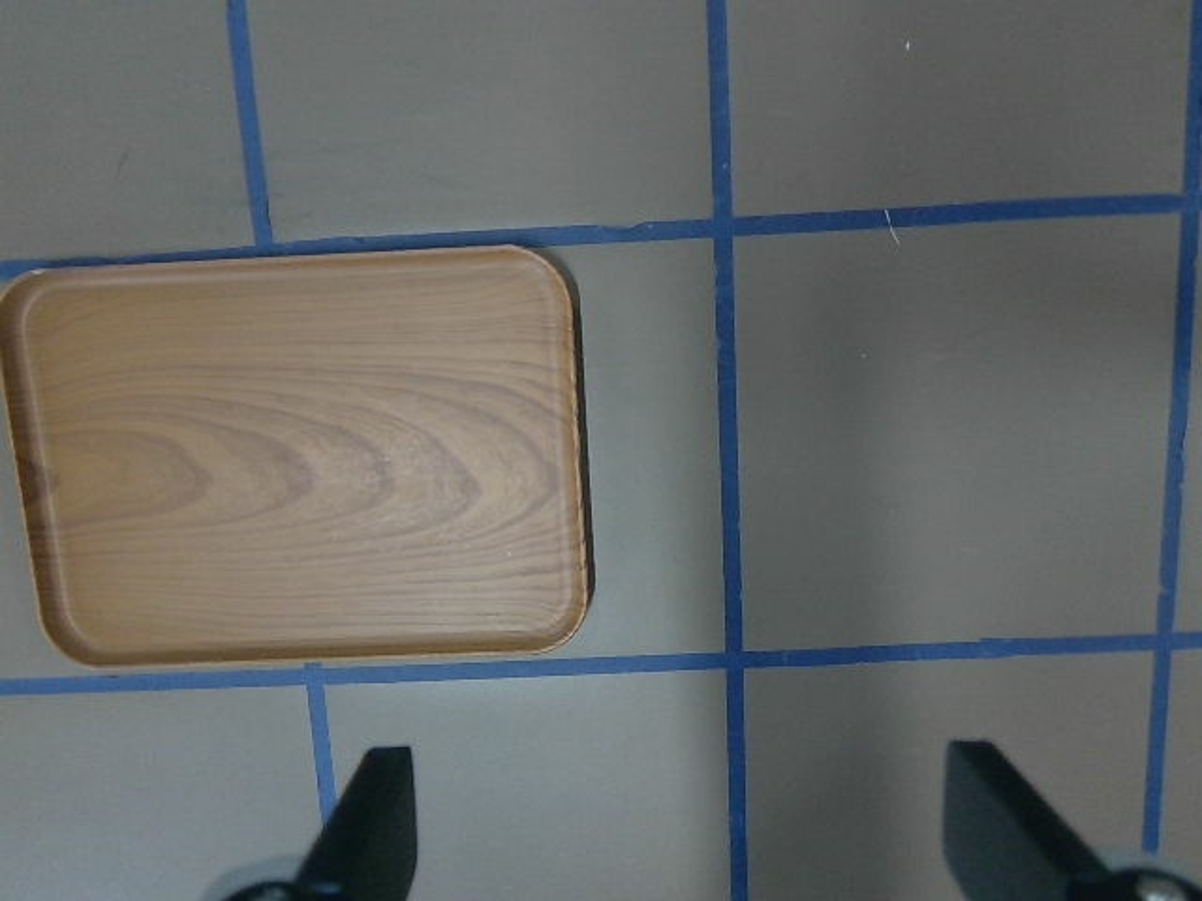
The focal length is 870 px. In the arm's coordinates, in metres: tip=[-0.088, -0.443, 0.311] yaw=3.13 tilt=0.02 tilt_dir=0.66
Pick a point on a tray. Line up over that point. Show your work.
Tray: pixel (297, 455)
Going straight down, the gripper lands at: (641, 484)
Gap right in the image ~ -0.190 m
Gap up in the image ~ 0.021 m
Image right, in the arm's axes = (cos(yaw), sin(yaw)) = (cos(3.13), sin(3.13)) = (-1.000, 0.012)
Image up, in the arm's axes = (-sin(yaw), cos(yaw)) = (-0.012, -1.000)
Move = gap right * image right + gap up * image up = -0.190 * (-1.000, 0.012) + 0.021 * (-0.012, -1.000) = (0.190, -0.023) m
Target = tip + move = (-0.088, -0.443) + (0.190, -0.023) = (0.102, -0.466) m
Distance to move = sqrt(0.190**2 + (-0.023)**2) = 0.191 m
Lined up before the move (within 0.02 m)? 0.191 >= 0.02, so no
